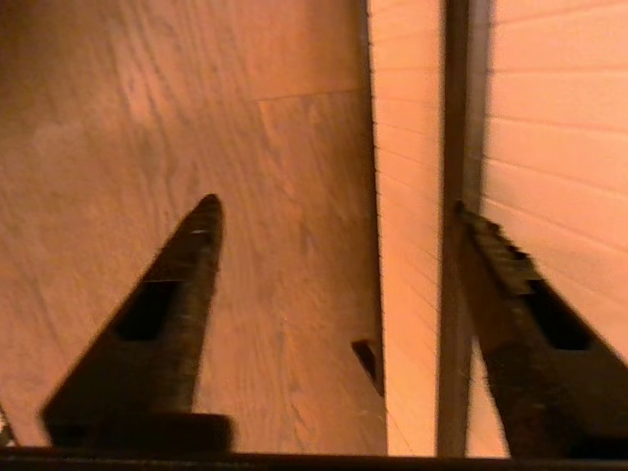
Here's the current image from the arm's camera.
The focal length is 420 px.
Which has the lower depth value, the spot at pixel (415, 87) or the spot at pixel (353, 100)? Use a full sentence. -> For the spot at pixel (415, 87) versus the spot at pixel (353, 100), closer to the camera is the spot at pixel (415, 87).
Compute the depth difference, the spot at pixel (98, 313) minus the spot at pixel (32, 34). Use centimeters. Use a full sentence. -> The spot at pixel (98, 313) is farther from the camera than the spot at pixel (32, 34) by 11.0cm.
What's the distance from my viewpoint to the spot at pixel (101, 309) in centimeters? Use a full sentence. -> The z-distance from the camera to the spot at pixel (101, 309) is 46.4cm.
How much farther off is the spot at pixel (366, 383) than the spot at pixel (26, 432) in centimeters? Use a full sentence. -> Seen from the camera, the spot at pixel (366, 383) lies further off than the spot at pixel (26, 432) by about 12.0cm.
